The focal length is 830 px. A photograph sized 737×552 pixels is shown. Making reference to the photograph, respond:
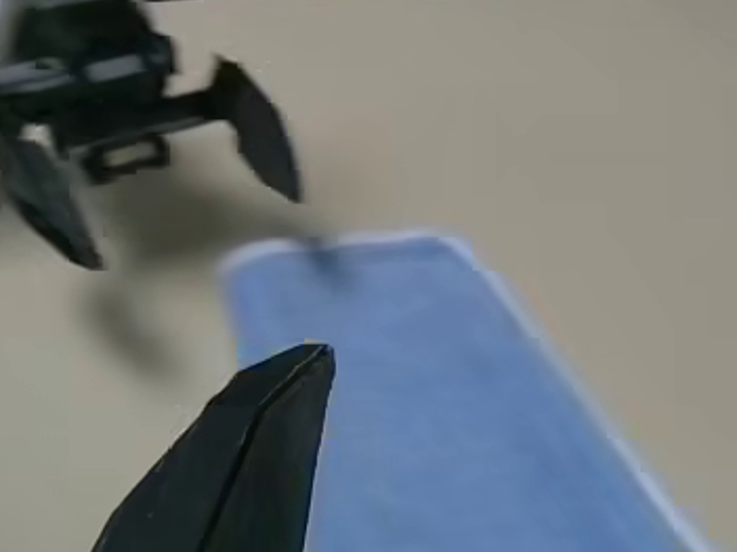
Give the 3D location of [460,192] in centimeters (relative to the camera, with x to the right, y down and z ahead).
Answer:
(4.5, -4.0, 39.5)

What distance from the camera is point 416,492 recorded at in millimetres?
245

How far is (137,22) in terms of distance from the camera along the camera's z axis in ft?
1.073

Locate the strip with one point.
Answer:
(433, 412)

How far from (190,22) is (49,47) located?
0.257 meters

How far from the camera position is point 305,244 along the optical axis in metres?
0.351

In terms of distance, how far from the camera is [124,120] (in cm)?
32.3

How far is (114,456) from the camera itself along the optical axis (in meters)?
0.270

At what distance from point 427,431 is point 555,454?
41 mm

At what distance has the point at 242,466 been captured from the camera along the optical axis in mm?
91

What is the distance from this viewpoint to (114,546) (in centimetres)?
8.0

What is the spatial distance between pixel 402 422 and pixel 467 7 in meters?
0.411

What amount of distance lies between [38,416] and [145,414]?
0.113 ft

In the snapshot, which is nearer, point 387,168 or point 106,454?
point 106,454

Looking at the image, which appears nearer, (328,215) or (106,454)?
(106,454)

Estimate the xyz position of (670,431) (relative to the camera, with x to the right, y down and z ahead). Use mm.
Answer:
(103, 53, 271)

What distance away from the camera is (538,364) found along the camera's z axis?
0.289 metres

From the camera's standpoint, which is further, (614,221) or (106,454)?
(614,221)
